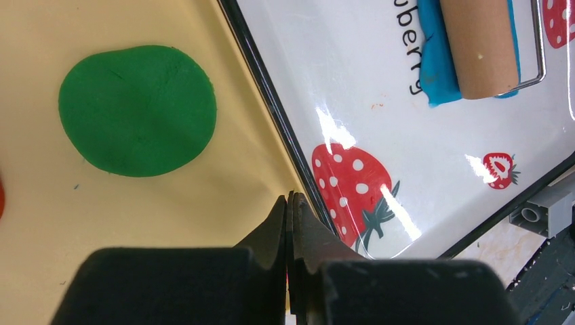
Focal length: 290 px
(1) For the spot at pixel (541,198) and the spot at pixel (18,131), whose distance to the camera is larger? Use a full sentence.
Solution: Checking the spot at pixel (541,198) against the spot at pixel (18,131), the farther from the camera turns out to be the spot at pixel (541,198).
(2) Say the depth of the spot at pixel (274,68). Use a full sentence.
Solution: The scene depth at the spot at pixel (274,68) is 15.1 cm.
(3) Find the depth of the spot at pixel (285,21). Use a full sentence.
Solution: The spot at pixel (285,21) has a depth from the camera of 15.0 cm.
(4) Camera-wise, the spot at pixel (559,302) or the spot at pixel (137,202), which is closer? Use a full sentence.
Solution: Checking the spot at pixel (559,302) against the spot at pixel (137,202), the one with less depth is the spot at pixel (137,202).
(5) Is distance camera to the spot at pixel (192,310) smaller than 1 cm?
Solution: No.
(6) How far do you reckon the spot at pixel (559,302) is from the spot at pixel (285,21)? Use a full sentence.
Solution: Measured in 3D, the distance from the spot at pixel (559,302) to the spot at pixel (285,21) is 41.1 cm.
